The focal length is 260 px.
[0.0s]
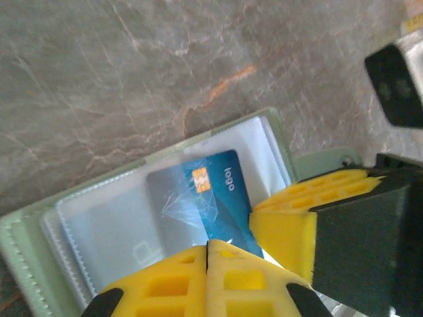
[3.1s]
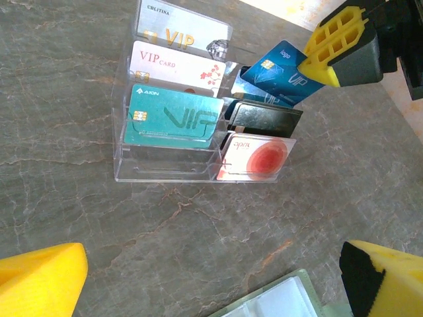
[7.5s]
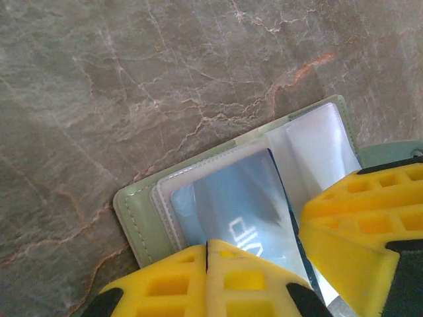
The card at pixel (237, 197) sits 114 mm from the camera.
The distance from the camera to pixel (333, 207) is 116 mm.
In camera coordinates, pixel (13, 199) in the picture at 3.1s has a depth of 193 mm.
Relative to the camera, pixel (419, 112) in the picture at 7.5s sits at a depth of 286 mm.
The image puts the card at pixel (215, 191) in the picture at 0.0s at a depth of 129 mm.
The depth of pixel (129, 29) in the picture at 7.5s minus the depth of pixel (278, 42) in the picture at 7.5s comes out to -53 mm.
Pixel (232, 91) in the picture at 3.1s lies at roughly 258 mm from the camera.
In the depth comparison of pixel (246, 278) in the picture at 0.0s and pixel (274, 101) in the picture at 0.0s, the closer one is pixel (246, 278) in the picture at 0.0s.
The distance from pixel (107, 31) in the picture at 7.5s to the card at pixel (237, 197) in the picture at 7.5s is 82 mm.
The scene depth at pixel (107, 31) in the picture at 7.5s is 92 mm.
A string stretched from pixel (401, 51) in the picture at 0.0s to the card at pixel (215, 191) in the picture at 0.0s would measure 104 mm.
